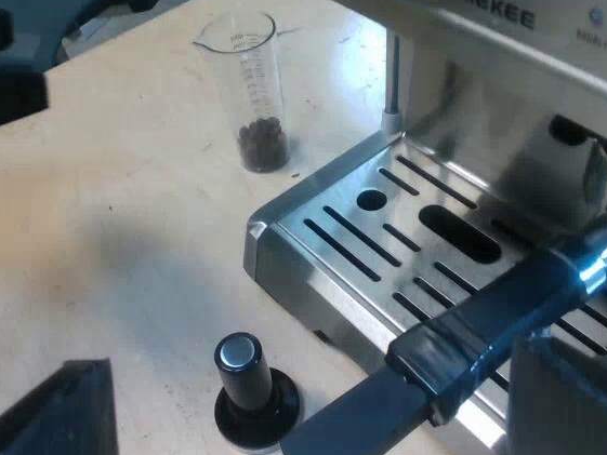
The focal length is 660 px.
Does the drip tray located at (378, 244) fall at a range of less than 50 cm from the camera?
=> yes
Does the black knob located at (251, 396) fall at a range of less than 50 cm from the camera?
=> yes
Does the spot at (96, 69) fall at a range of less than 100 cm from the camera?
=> yes
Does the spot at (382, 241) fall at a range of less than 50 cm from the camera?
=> yes
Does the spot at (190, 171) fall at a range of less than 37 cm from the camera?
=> no
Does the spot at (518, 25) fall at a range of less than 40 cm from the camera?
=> yes
